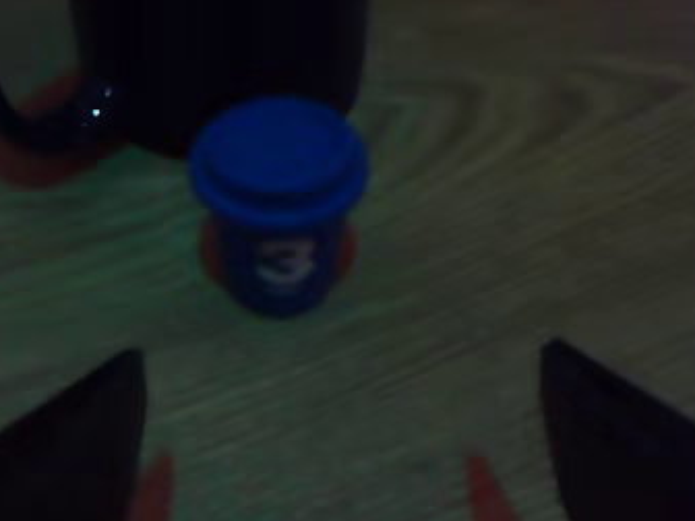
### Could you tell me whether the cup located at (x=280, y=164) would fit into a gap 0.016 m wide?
No.

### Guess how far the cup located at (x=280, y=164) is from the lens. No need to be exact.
18 cm.

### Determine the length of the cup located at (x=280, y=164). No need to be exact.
5 cm.

